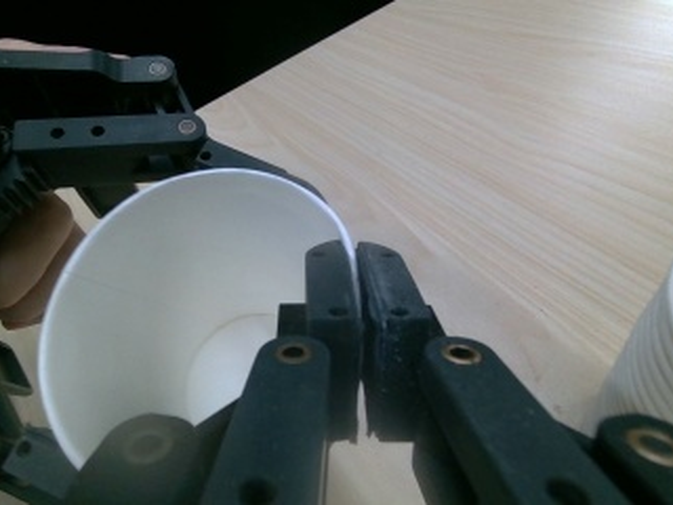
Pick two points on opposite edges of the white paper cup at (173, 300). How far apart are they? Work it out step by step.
True size ≈ 6.6 cm
Endpoints: (61, 445), (272, 175)
Size in the image = √((272 − 61)² + (445 − 175)²) = 343 px
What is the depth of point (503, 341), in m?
0.22
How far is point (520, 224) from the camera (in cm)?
26.3
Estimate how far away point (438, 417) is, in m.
0.07
